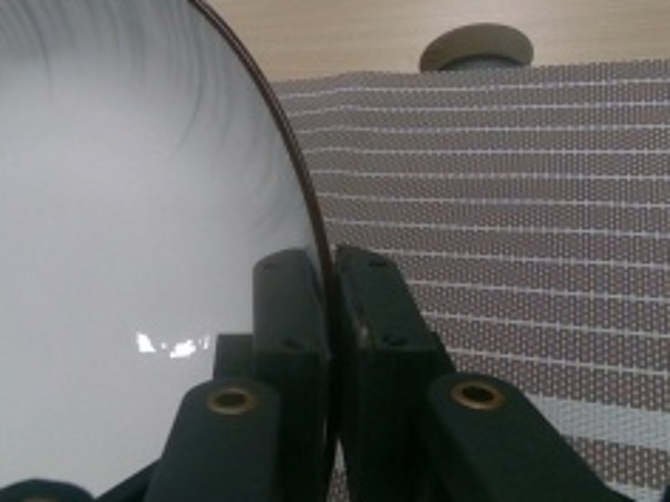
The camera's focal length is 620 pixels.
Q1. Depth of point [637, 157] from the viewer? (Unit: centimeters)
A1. About 25.0 centimetres.

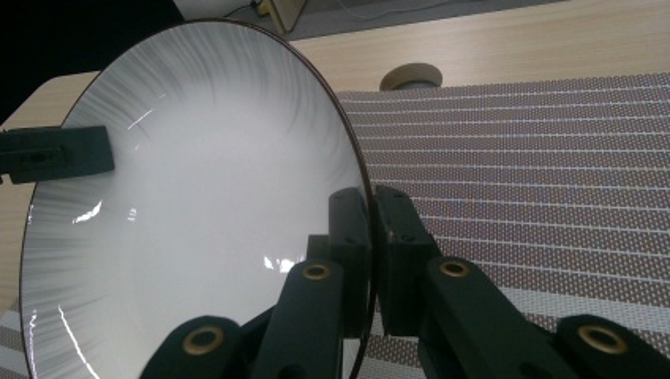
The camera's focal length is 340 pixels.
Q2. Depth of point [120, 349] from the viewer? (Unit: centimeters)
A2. About 16.7 centimetres.

